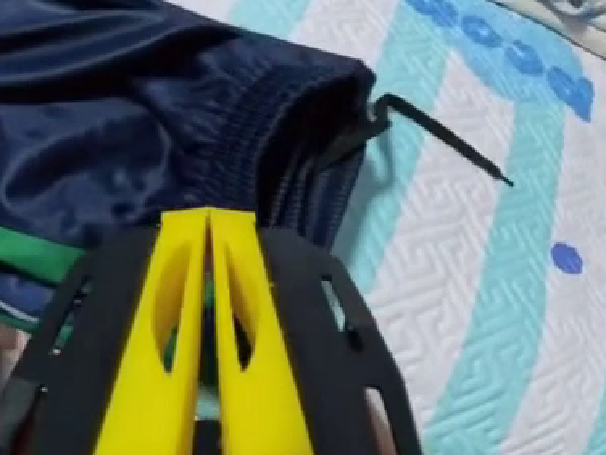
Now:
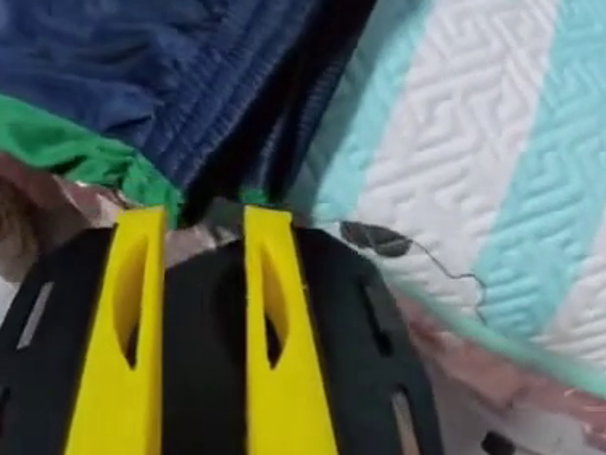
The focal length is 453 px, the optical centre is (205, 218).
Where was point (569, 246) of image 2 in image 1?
[491, 431]
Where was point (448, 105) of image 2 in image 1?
[400, 323]
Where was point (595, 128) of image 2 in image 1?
[514, 336]
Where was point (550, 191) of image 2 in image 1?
[476, 390]
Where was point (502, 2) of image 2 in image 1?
[447, 230]
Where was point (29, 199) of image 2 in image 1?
out of view
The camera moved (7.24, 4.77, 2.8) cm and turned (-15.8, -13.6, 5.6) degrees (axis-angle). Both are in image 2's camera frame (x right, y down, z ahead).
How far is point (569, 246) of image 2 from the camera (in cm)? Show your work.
Match in image 1: (491, 431)
Lens distortion: too large to triangulate
Estimated depth ≈ 24.2 cm
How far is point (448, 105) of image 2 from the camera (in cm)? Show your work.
Match in image 1: (400, 323)
Lens distortion: too large to triangulate
Estimated depth ≈ 26.2 cm
